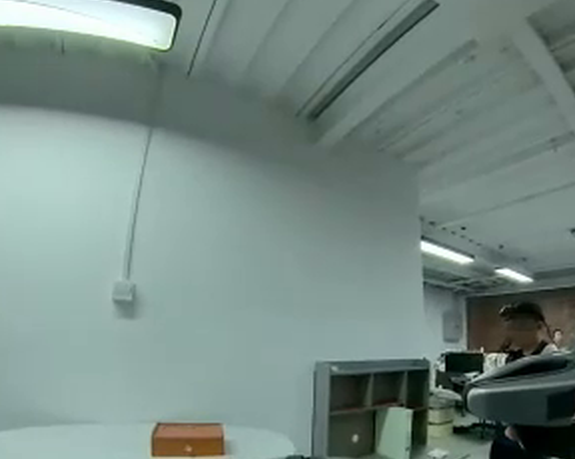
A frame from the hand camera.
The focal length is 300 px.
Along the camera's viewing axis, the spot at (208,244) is 1.4 m out.
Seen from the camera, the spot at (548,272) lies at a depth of 4.5 m.
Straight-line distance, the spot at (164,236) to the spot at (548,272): 6.2 m.
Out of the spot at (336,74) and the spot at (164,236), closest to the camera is the spot at (164,236).
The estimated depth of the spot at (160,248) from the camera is 1.3 m.
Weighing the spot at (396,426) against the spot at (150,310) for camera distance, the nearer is the spot at (150,310).
